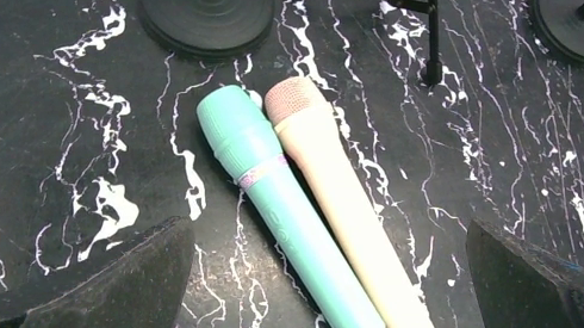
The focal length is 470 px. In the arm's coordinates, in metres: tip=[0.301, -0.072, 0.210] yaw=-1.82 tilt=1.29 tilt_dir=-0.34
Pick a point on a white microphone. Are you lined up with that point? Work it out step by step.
White microphone: at (300, 113)
Spot straight below the gripper: (245, 303)
Error right in the image ≈ 0.022 m
Error up in the image ≈ 0.124 m
Image right, in the arm's axes = (cos(yaw), sin(yaw)) = (cos(-1.82), sin(-1.82)) = (-0.247, -0.969)
Image up, in the arm's axes = (-sin(yaw), cos(yaw)) = (0.969, -0.247)
Move = error right · image right + error up · image up = 0.022 · (-0.247, -0.969) + 0.124 · (0.969, -0.247) = (0.115, -0.052) m
New position = tip + move = (0.301, -0.072) + (0.115, -0.052) = (0.416, -0.124) m
Length of the move = √(0.115² + (-0.052)²) = 0.126 m
Lined up (within 0.02 m)? 0.126 ≥ 0.02, so no
